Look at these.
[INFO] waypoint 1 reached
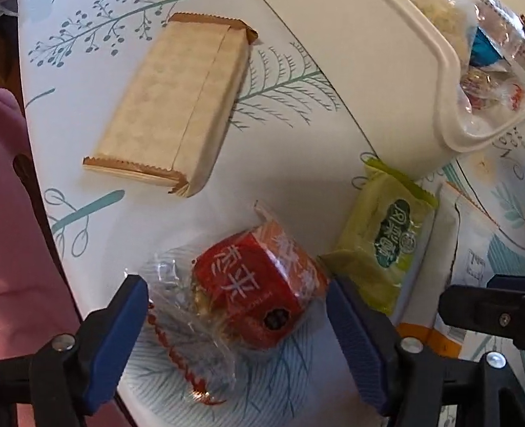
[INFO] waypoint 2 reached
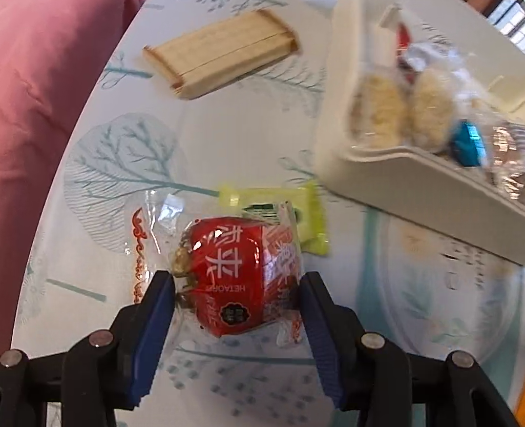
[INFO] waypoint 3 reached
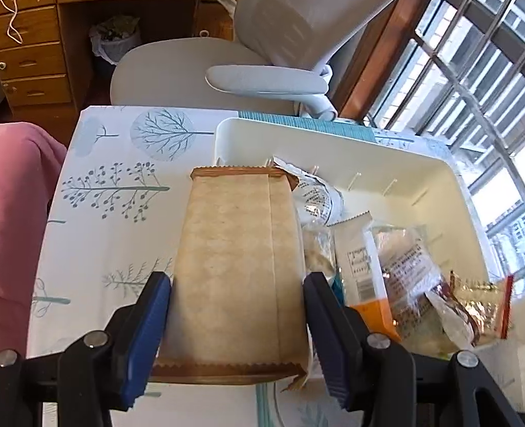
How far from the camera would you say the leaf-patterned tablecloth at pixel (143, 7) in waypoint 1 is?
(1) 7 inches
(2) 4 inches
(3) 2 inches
1
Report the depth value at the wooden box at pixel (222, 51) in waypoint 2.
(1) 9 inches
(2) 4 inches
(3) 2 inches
1
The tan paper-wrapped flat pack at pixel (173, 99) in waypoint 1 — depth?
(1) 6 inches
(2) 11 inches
1
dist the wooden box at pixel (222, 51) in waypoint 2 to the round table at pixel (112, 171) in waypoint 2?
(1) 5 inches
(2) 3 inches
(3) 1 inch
1
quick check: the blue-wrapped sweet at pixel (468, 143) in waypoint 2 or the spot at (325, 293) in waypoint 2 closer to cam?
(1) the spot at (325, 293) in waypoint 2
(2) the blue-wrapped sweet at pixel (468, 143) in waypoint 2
1
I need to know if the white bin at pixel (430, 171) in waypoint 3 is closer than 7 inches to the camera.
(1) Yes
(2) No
2
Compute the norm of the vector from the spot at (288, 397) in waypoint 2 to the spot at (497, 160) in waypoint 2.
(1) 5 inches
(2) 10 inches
2
